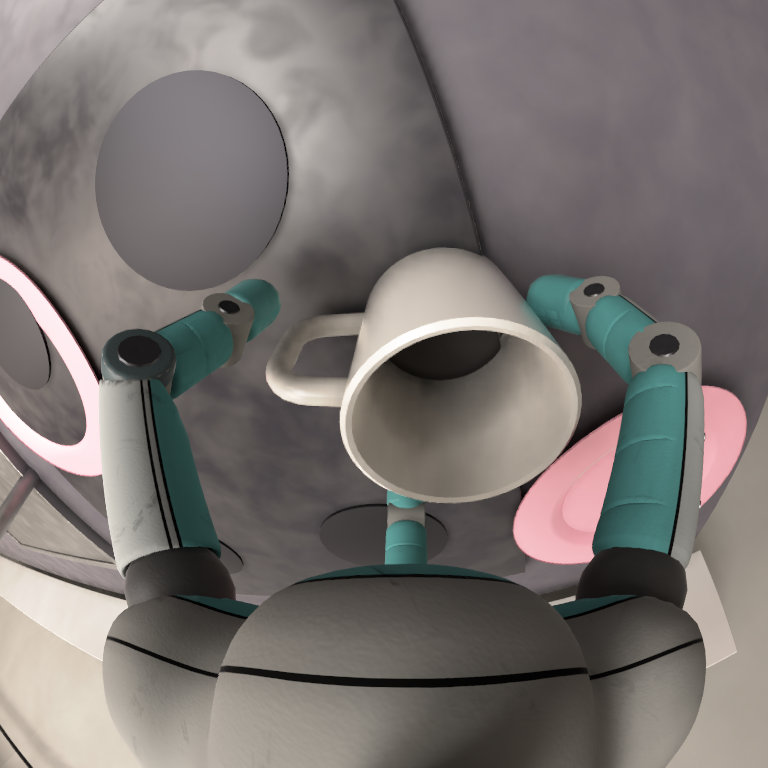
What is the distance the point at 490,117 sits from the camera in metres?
0.14

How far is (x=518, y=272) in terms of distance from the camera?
183mm

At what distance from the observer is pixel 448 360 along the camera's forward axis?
20.3 centimetres

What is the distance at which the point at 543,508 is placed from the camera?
0.28 metres

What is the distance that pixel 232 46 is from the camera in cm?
10.5

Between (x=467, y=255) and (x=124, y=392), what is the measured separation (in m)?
0.14

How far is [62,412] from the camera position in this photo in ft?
0.82

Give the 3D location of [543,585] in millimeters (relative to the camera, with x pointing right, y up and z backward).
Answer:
(225, -285, -427)

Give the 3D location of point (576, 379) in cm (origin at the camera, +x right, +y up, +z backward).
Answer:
(6.3, 0.1, -10.8)

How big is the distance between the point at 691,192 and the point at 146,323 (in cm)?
34.4

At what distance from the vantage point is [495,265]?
17.2cm

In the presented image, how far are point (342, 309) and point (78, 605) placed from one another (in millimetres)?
1152

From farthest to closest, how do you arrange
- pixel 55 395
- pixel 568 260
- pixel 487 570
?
pixel 487 570
pixel 55 395
pixel 568 260

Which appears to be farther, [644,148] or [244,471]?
[244,471]

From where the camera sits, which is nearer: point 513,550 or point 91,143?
point 91,143

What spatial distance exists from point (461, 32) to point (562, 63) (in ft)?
0.17

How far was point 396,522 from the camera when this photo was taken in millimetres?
181

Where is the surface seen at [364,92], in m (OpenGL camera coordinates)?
(-0.008, 0.126, -0.123)

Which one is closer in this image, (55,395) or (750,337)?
(750,337)

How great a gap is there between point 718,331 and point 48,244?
47.9 cm

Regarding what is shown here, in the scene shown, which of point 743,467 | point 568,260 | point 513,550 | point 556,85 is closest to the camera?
point 556,85

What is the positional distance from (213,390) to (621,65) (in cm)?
31.0

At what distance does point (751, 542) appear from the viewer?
39.4 cm
